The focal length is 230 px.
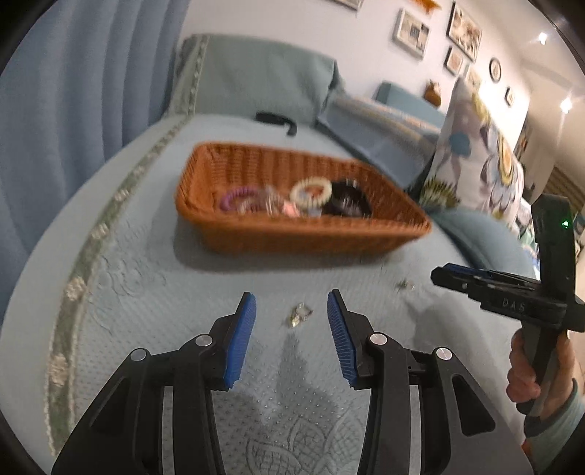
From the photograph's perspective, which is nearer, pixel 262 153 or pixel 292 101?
pixel 262 153

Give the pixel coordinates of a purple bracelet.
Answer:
(238,197)

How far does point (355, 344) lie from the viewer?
0.073 metres

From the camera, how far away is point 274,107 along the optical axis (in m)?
0.951

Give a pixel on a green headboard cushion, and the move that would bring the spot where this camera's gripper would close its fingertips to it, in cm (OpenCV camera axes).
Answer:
(256, 77), offset (-17.0, -82.1, 72.5)

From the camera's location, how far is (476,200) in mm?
431

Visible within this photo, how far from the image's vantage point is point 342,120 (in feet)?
2.861

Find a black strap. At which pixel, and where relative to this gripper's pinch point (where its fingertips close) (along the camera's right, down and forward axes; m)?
(274,119), offset (-0.077, -0.581, 0.765)

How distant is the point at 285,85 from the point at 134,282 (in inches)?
43.42

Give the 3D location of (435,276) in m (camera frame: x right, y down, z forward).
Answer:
(0.143, 0.034, 0.190)

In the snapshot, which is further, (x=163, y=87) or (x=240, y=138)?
(x=163, y=87)

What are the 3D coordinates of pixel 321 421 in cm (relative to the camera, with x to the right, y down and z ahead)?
(2.1, 12.4, 11.8)

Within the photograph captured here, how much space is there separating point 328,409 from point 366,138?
31.72 inches

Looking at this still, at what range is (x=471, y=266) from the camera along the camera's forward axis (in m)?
0.362

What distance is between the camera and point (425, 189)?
0.487m

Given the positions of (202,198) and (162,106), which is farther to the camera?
(162,106)

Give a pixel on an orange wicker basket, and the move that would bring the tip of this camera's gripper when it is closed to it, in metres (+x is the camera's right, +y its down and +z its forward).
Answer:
(293, 234), offset (0.001, -0.041, 0.048)

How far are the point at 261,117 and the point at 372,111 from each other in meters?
0.477

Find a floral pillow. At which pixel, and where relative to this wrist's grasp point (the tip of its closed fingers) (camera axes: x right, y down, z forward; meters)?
(475, 154), offset (0.442, -0.246, 0.244)

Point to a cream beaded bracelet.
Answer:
[311,192]

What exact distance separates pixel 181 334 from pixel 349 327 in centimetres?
12.9

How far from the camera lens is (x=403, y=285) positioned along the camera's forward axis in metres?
0.244

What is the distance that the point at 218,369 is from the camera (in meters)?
0.063
